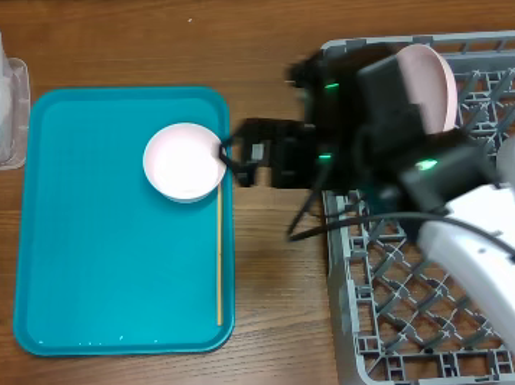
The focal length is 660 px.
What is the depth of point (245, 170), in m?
0.641
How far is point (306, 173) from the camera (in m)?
0.638
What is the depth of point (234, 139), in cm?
66.3
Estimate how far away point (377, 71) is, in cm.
52.1
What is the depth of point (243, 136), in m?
0.637
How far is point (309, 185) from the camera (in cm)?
65.7
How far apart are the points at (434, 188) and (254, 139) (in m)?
0.200
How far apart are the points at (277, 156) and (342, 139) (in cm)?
6.4
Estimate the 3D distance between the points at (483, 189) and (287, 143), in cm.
20.3
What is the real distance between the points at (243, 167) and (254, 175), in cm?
1.6
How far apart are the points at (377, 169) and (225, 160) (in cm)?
20.0
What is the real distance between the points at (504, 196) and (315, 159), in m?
0.186
